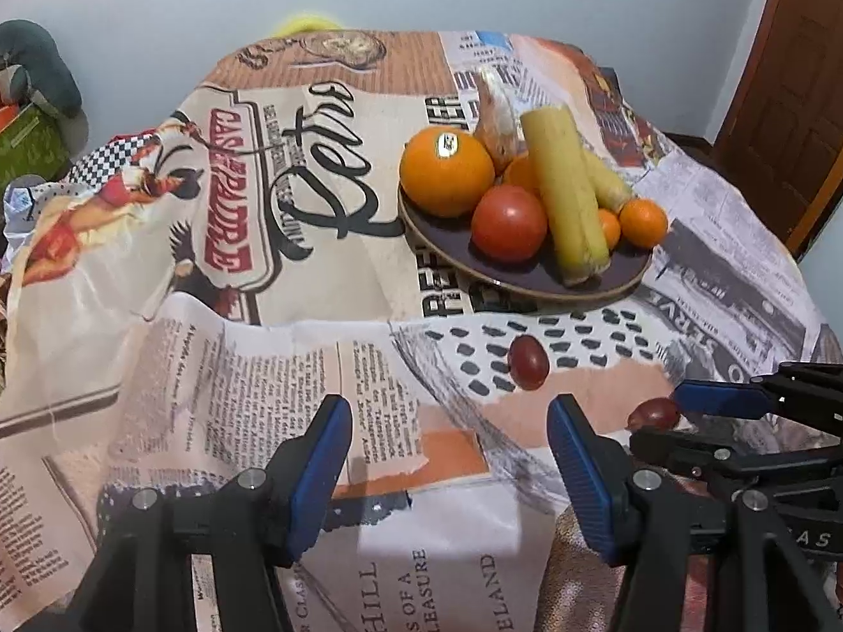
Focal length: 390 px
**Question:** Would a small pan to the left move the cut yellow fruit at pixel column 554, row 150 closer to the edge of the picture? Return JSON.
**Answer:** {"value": "yes"}

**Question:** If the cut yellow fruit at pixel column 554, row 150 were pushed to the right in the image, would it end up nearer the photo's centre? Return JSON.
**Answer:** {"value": "no"}

